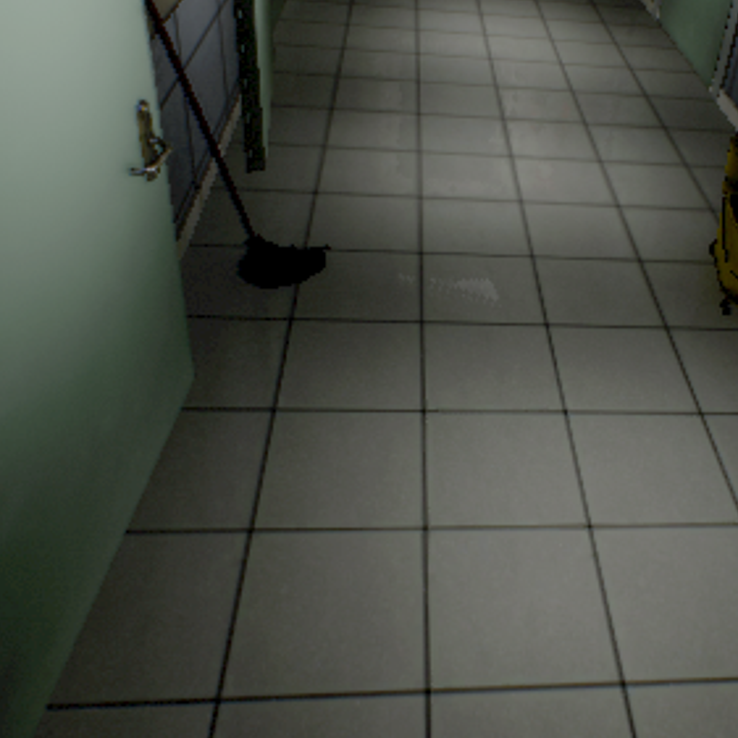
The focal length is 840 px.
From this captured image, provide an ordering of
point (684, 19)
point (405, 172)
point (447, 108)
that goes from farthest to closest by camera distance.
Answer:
point (684, 19) → point (447, 108) → point (405, 172)

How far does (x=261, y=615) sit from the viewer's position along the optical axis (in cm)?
238

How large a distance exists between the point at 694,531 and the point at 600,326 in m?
1.03

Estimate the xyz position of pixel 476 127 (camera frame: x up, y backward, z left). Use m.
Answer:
(1.41, -4.71, -0.64)

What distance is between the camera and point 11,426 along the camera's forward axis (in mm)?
1847

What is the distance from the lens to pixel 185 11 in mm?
3534

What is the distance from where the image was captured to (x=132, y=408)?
2.49 meters

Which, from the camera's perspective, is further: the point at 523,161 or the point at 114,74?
the point at 523,161

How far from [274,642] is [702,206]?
303 cm

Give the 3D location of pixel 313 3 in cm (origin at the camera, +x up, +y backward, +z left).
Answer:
(280, -631, 39)

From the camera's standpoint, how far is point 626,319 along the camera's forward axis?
11.0 ft

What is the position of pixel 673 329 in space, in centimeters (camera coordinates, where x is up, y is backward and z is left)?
(16, -329, -126)

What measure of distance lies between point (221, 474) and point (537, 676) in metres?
1.13

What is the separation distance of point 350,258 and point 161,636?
180cm

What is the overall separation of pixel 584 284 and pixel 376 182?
125 centimetres

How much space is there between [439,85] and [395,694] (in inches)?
156

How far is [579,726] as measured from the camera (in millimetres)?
2108

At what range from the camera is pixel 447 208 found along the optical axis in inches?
157

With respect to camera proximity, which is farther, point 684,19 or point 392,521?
point 684,19

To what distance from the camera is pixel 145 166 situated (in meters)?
2.35

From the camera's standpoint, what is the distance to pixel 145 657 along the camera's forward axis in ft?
7.56

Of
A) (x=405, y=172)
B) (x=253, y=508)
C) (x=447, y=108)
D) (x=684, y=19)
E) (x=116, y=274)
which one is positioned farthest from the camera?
(x=684, y=19)

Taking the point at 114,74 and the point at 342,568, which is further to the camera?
the point at 342,568
